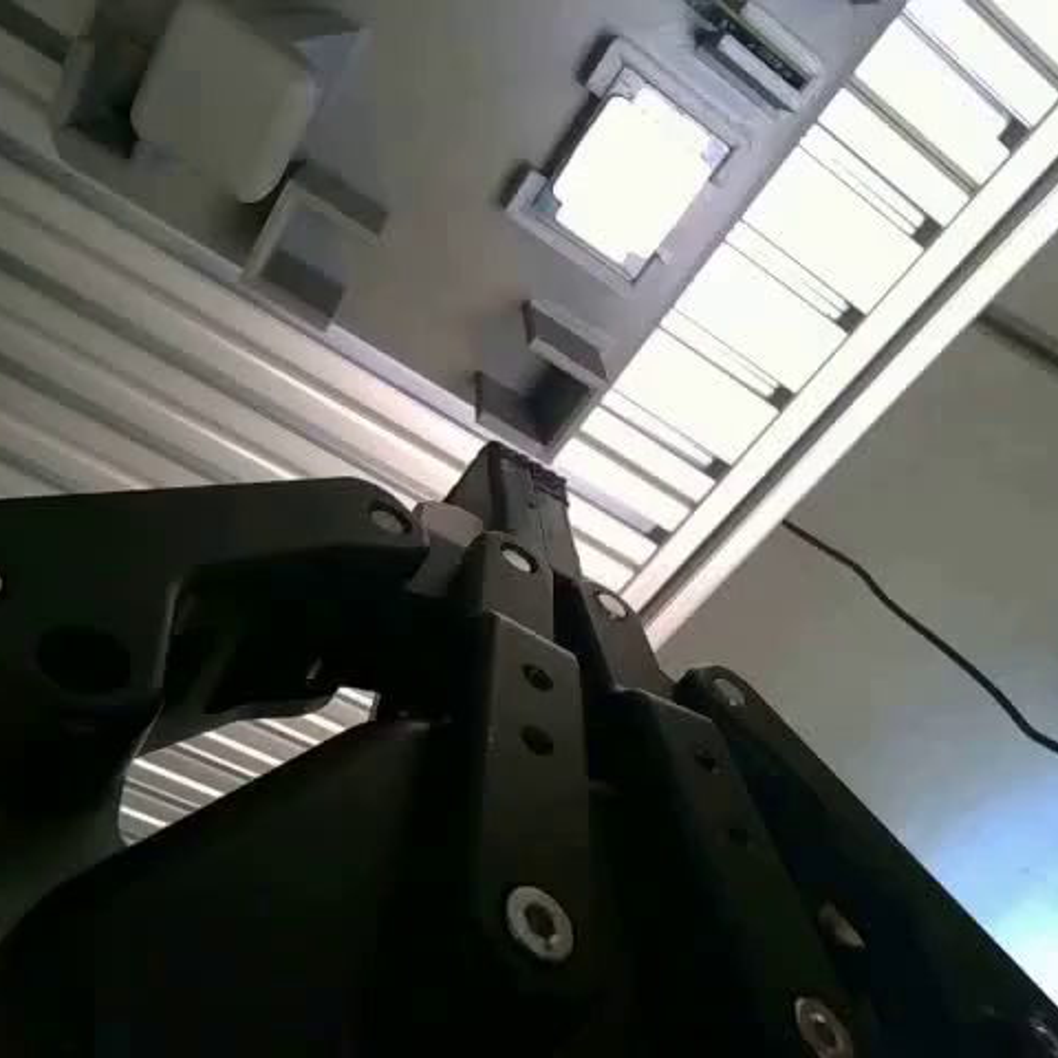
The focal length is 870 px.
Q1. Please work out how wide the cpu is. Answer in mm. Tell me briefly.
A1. The cpu measures 43 mm across.

